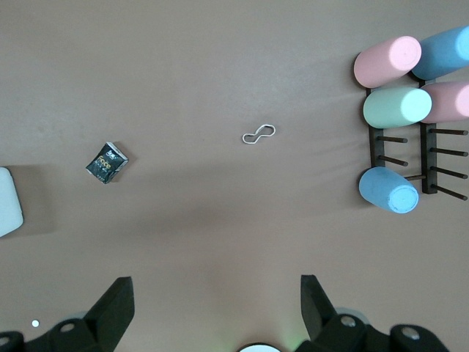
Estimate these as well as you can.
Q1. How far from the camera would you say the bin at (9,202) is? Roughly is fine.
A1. 59 cm.

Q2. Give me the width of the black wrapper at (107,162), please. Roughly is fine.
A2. 5 cm.

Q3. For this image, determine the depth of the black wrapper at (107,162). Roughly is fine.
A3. 58 cm.

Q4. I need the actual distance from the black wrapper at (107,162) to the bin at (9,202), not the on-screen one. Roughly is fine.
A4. 23 cm.

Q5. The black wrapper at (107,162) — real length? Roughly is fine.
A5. 8 cm.

